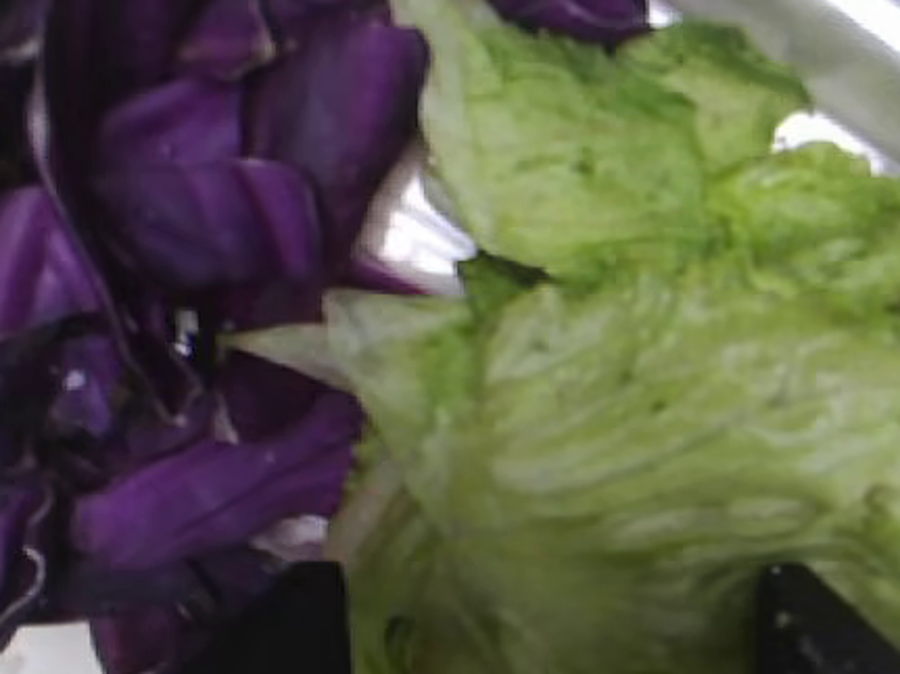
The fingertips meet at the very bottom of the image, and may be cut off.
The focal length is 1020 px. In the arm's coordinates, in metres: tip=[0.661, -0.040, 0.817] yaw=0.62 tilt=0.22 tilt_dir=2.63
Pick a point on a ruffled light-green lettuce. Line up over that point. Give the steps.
Ruffled light-green lettuce: at (715, 501)
Spot straight below the gripper: (553, 644)
Gap right in the image: about 0.018 m
Gap up in the image: about 0.019 m
Image right, in the arm's axes = (cos(yaw), sin(yaw)) = (cos(0.62), sin(0.62)) = (0.814, 0.581)
Image up, in the arm's axes = (-sin(yaw), cos(yaw)) = (-0.581, 0.814)
Move = gap right * image right + gap up * image up = 0.018 * (0.814, 0.581) + 0.019 * (-0.581, 0.814) = (0.004, 0.026) m
New position = tip + move = (0.661, -0.040) + (0.004, 0.026) = (0.665, -0.014) m
Length of the move = sqrt(0.004^2 + 0.026^2) = 0.026 m
Lined up before the move (within 0.02 m)? 0.026 >= 0.02, so no
